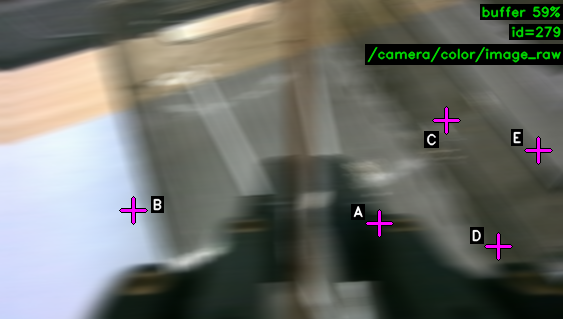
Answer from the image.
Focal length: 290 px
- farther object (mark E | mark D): Mark E
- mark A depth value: 0.071 m
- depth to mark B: 0.202 m
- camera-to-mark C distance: 0.195 m
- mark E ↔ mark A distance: 0.261 m
